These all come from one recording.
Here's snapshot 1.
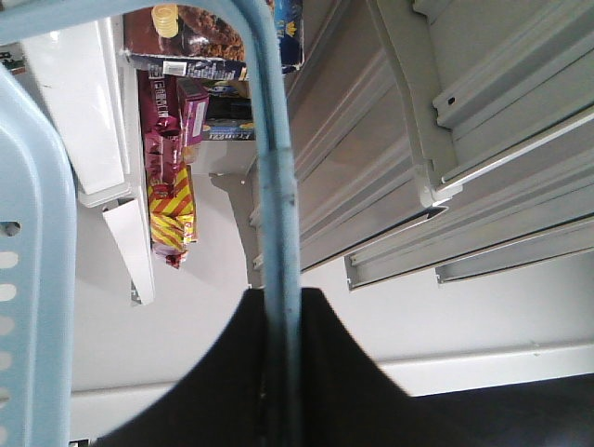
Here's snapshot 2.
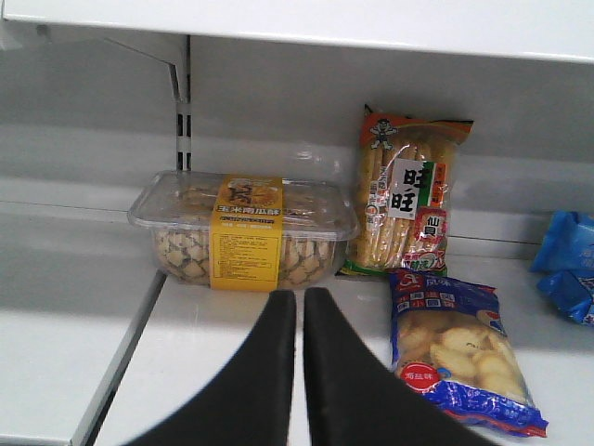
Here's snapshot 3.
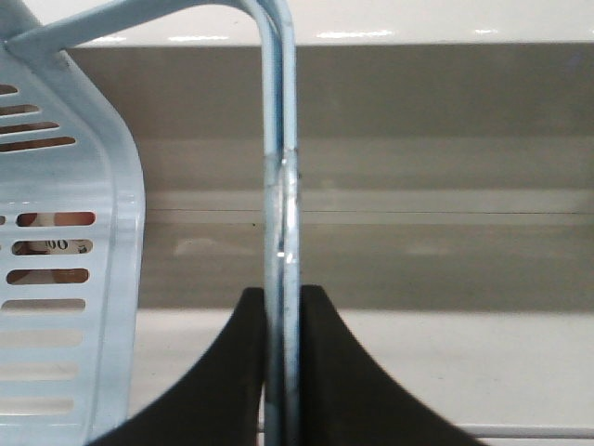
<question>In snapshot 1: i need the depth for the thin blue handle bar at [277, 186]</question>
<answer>About 4.0 inches.</answer>
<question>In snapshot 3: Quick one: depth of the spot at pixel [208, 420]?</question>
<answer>About 2.5 inches.</answer>
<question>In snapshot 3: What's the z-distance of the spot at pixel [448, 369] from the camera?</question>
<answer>About 15.9 inches.</answer>
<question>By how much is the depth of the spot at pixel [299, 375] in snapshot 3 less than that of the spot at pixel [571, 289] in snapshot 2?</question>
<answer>15.9 inches.</answer>
